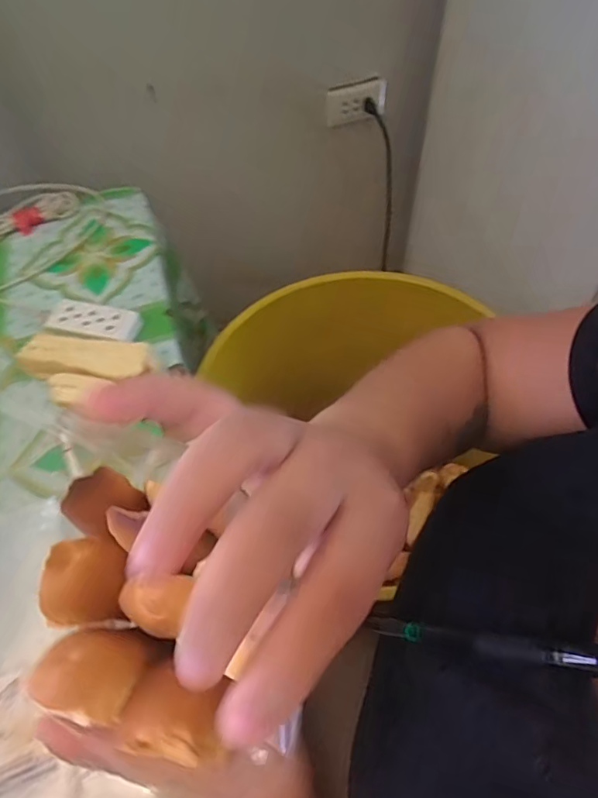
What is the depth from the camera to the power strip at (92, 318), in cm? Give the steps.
Edges: (50, 313), (139, 328)
Real size across the line of sight ≈ 10.5 cm
Apparent size = sqrt((139 - 50)^2 + (328 - 313)^2) = 90 px
Focal length ≈ 510 px
Distance = focal length * real size / apparent size = 510 * 10.5 / 90 = 59.5 cm
